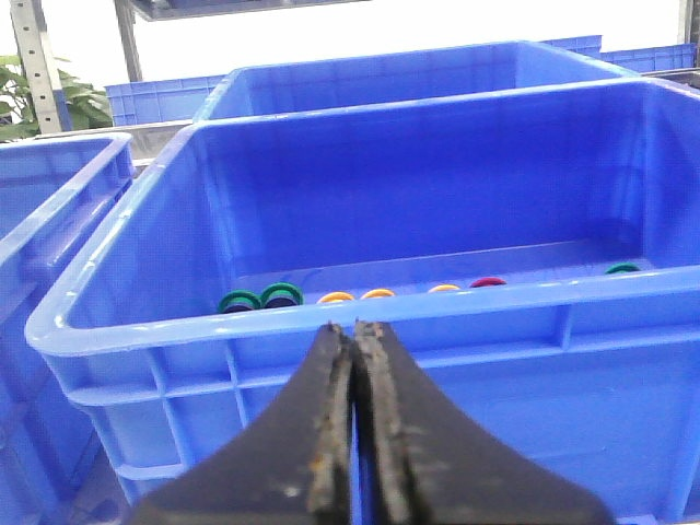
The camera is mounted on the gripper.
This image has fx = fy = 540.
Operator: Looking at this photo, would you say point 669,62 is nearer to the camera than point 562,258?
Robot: No.
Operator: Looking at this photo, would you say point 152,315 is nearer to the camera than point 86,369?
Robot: No.
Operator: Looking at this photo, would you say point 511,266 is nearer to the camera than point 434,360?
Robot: No.
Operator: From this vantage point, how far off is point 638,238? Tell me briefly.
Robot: That's 0.519 m.
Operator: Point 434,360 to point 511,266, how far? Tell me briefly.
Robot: Around 0.326 m.
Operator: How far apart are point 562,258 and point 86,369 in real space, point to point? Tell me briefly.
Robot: Best guess: 0.440 m.
